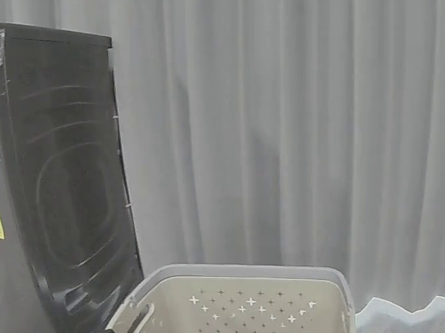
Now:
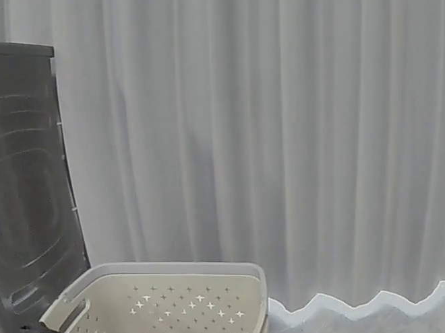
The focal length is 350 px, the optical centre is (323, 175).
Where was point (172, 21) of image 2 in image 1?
[237, 16]
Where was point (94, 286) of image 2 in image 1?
[158, 289]
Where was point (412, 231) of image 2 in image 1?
out of view
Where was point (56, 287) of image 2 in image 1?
[108, 288]
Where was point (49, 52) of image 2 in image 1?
[107, 42]
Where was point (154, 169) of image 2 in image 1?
[214, 168]
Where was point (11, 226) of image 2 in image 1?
[66, 223]
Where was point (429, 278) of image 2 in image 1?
out of view
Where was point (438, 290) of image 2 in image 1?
out of view
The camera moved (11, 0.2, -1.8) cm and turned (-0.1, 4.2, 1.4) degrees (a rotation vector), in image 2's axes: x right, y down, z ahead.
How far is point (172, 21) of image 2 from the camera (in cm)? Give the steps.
In image 1: (237, 16)
Lens distortion: too large to triangulate
Depth by eye ≈ 85.8 cm
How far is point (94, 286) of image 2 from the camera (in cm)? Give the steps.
In image 1: (158, 289)
Lens distortion: too large to triangulate
Depth by eye ≈ 62.2 cm
